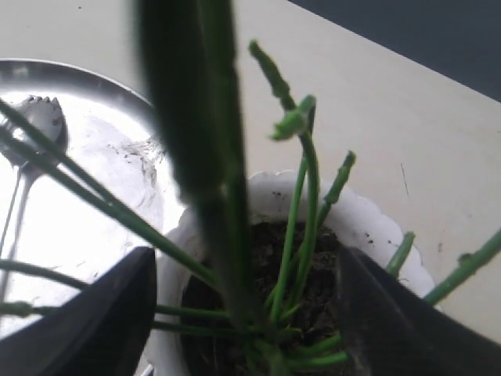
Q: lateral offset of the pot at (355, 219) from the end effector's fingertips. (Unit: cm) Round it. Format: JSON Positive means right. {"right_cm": 5}
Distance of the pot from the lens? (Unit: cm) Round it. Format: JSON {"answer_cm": 19}
